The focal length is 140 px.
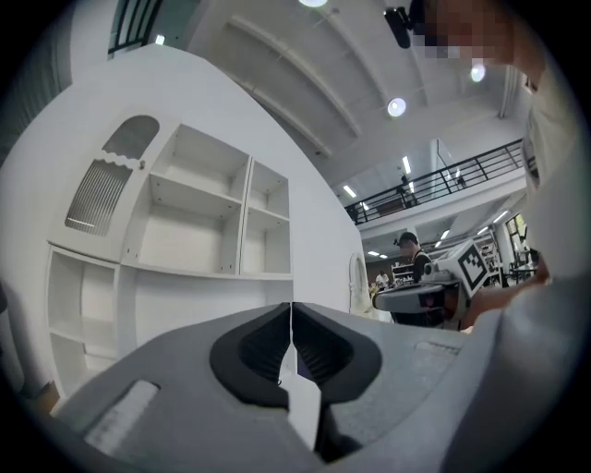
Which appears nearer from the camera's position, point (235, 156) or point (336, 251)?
point (235, 156)

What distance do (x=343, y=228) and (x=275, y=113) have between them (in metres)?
4.715

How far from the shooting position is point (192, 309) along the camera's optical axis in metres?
0.537

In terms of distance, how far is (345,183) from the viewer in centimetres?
545.9

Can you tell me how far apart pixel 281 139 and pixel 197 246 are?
1.553 metres

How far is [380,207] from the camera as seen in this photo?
14.402ft

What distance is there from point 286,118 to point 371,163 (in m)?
3.520

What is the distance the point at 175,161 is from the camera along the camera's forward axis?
614 mm

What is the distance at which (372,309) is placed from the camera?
1.516 meters

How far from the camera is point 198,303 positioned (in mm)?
565

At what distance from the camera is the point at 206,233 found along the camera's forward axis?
0.681 m

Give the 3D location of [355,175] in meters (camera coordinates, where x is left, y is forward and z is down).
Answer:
(-2.566, 5.097, -2.370)

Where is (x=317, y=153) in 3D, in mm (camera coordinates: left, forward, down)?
(-1039, 5311, -3388)

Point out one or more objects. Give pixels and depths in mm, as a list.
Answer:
- hutch [199, 222]: 665 mm

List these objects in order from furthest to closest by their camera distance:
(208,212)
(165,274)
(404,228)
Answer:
(404,228), (208,212), (165,274)

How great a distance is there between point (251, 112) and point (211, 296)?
183.3 cm

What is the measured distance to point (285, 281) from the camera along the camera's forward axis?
0.735 metres

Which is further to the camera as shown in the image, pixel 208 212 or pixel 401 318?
pixel 208 212
